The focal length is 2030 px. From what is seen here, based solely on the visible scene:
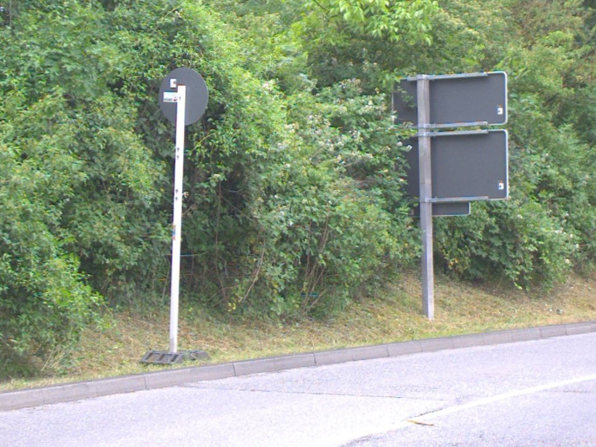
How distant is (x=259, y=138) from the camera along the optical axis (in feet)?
78.4

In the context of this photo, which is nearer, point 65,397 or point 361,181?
point 65,397

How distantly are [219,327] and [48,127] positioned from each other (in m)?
5.66

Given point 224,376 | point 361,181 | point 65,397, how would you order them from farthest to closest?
point 361,181, point 224,376, point 65,397

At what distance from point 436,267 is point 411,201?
238 centimetres

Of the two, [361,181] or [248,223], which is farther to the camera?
[361,181]

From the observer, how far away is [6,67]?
20798 millimetres

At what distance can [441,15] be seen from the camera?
30654 millimetres

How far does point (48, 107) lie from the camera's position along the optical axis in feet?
64.1

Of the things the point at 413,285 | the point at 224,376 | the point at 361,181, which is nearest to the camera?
the point at 224,376

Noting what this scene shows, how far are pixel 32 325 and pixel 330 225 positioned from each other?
29.5 feet

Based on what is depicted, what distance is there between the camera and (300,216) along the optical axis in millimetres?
24651

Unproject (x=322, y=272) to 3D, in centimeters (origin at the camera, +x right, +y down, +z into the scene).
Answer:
(33, 64, 2715)

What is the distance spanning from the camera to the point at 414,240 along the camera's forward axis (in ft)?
92.2

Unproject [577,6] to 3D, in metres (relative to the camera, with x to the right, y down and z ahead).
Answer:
(5.58, -4.31, 41.08)

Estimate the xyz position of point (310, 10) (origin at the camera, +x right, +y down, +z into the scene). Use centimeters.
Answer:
(19, -337, 3251)

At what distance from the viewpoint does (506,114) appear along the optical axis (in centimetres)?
2973

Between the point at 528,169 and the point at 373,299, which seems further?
the point at 528,169

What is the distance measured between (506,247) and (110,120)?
12.2m

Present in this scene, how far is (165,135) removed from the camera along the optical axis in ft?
76.6

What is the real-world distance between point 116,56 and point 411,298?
33.1 ft

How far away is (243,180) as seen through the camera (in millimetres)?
26089

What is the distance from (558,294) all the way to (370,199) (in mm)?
8126
